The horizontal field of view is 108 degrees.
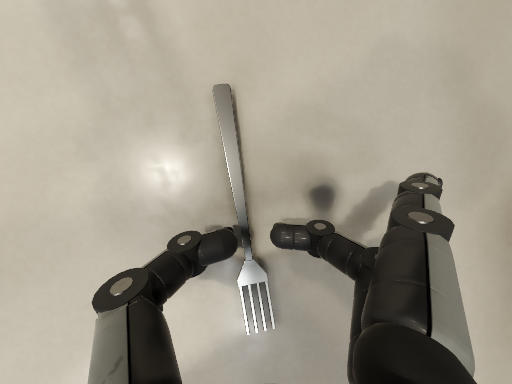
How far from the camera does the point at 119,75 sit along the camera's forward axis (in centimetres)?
13.4

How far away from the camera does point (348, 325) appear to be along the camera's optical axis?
0.518 ft

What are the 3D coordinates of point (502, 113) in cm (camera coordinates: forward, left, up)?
(16.3, -21.7, 6.9)

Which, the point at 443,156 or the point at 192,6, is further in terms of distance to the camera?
the point at 443,156

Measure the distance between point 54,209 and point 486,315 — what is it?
14.62 inches

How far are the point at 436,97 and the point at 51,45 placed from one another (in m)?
0.298

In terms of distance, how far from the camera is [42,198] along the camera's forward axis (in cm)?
13.3

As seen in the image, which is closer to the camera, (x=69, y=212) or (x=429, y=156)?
(x=69, y=212)

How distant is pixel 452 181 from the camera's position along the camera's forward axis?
0.530ft

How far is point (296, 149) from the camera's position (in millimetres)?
148

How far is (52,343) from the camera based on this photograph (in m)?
0.137

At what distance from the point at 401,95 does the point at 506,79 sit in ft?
0.329

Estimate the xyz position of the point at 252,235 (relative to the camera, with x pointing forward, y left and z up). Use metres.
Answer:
(0.148, 0.003, -0.035)

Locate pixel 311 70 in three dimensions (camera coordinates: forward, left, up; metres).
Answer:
(0.147, -0.044, 0.096)

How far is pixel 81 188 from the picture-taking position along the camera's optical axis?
5.31 inches

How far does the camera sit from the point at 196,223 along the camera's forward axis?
0.470 ft

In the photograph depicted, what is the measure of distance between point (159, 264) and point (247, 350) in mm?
118

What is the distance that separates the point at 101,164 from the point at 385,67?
234mm

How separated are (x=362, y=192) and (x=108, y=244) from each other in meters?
0.203

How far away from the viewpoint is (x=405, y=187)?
3.56 inches

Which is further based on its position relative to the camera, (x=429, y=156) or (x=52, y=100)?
(x=429, y=156)
